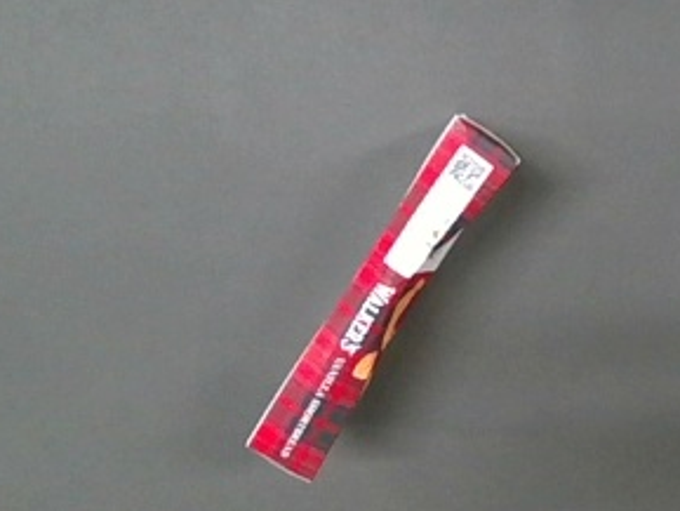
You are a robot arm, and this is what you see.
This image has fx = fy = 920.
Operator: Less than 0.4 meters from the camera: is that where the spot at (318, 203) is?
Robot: no
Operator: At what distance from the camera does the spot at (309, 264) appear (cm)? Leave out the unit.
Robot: 57.6
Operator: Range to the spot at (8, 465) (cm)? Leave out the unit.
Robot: 62.6
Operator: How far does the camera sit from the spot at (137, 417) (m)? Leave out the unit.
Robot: 0.608
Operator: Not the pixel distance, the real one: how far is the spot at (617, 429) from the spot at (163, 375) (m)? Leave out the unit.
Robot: 0.291
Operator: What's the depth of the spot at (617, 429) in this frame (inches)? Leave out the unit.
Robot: 22.1
